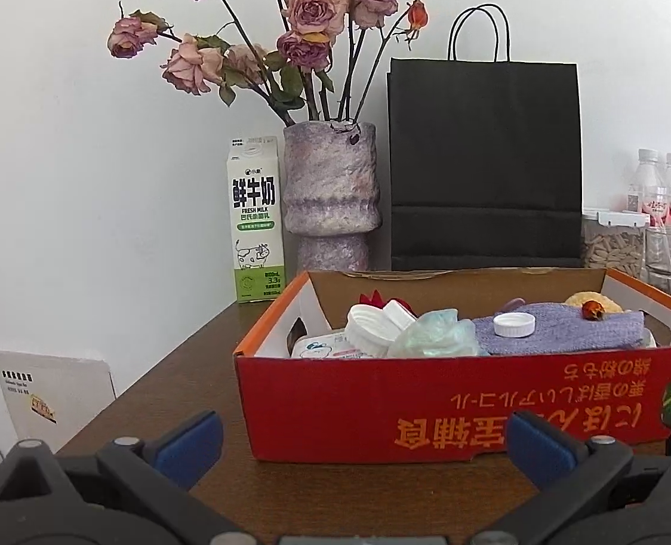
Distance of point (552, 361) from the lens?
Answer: 0.21 m.
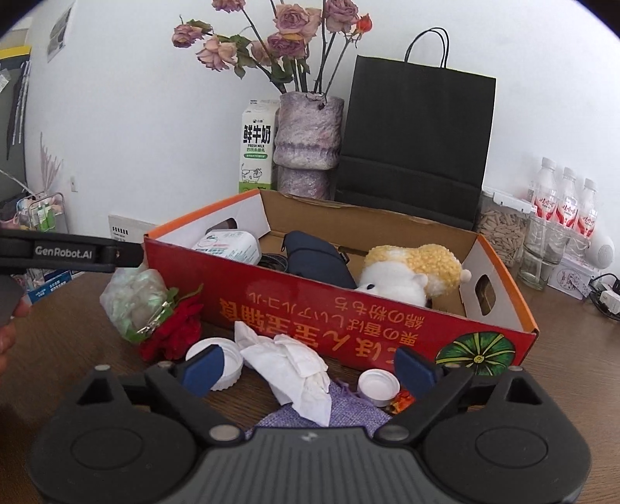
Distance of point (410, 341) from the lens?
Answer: 0.18 m.
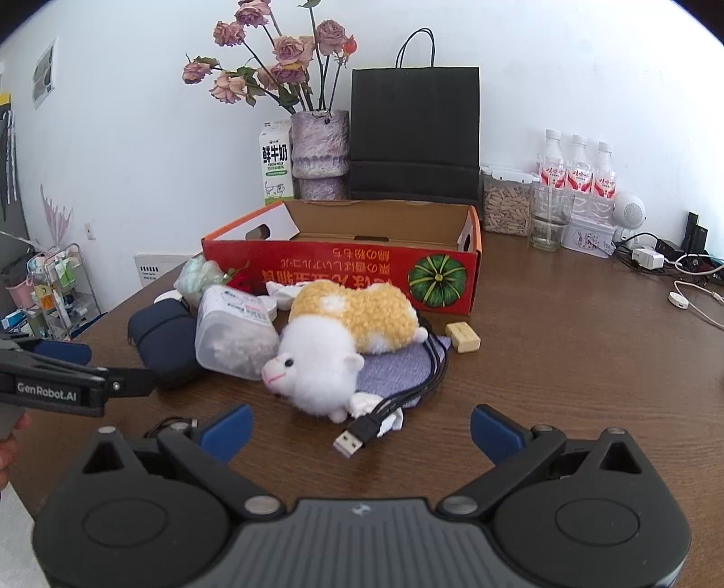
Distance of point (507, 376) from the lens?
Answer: 0.26 m.
